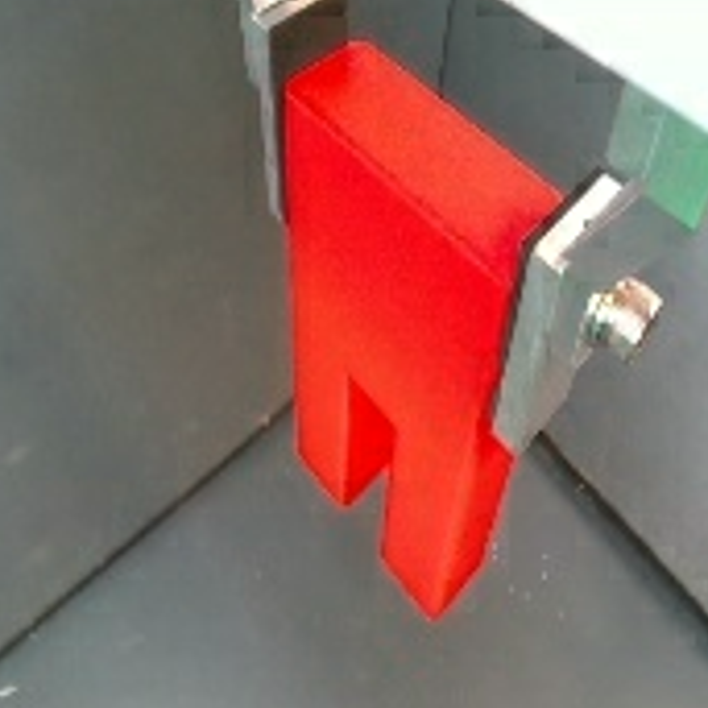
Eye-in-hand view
1. What depth would a depth sensor at the camera report for the spot at (556, 142)?
1: 32 cm 2: 55 cm 3: 19 cm
1
2. Which one is deeper in the image, the spot at (329, 341) or the spot at (701, 308)?
1: the spot at (701, 308) 2: the spot at (329, 341)
1
3. 60 cm — is the spot at (72, 55) closer than that to the camera?
1: Yes 2: No
1
4. Identify the one closer to the camera: the spot at (374, 221) or the spot at (362, 370).
1: the spot at (362, 370) 2: the spot at (374, 221)
2
5. Distance of the spot at (556, 142) relative to the spot at (26, 399)?
1: 46 cm 2: 26 cm
2
6. Along the viewing direction, how far away is the spot at (26, 399)?
1: 15 cm 2: 47 cm 3: 83 cm 4: 27 cm
4
